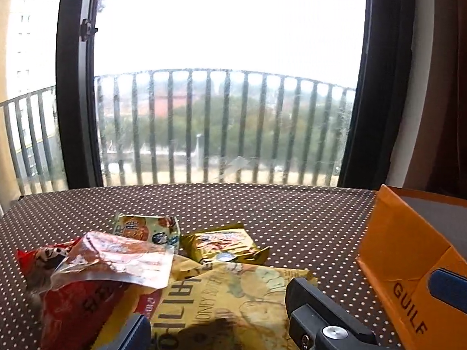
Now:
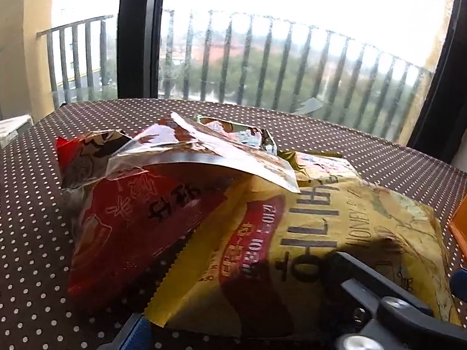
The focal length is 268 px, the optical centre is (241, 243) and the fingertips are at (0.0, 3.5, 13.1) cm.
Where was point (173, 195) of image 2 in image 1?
[96, 293]
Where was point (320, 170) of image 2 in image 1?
[214, 248]
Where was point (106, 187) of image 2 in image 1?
[52, 295]
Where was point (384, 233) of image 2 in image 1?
[221, 314]
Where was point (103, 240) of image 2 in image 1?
[58, 329]
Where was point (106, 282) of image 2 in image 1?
out of view
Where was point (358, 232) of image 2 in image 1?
[201, 315]
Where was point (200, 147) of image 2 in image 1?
[100, 266]
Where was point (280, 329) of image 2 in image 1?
out of view
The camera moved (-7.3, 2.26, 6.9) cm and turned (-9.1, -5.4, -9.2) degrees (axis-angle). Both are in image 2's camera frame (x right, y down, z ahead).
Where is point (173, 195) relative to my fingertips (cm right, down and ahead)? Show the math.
In image 1: (96, 293)
Lens distortion: too large to triangulate
Depth by eye ≈ 13.7 cm
Right of the camera ≈ -3.6 cm
Down from the camera ≈ -2.6 cm
From the fingertips = (right, down, depth) - fingertips = (-3.6, -2.6, 13.7) - (0.0, 3.5, 13.1) = (-3.6, -6.1, 0.6) cm
Between the fingers? no
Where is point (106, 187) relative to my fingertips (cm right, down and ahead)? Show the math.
In image 1: (52, 295)
Lens distortion: too large to triangulate
Depth by eye ≈ 12.7 cm
Right of the camera ≈ -7.2 cm
Down from the camera ≈ -3.0 cm
From the fingertips = (right, down, depth) - fingertips = (-7.2, -3.0, 12.7) - (0.0, 3.5, 13.1) = (-7.2, -6.5, -0.4) cm
Between the fingers? no
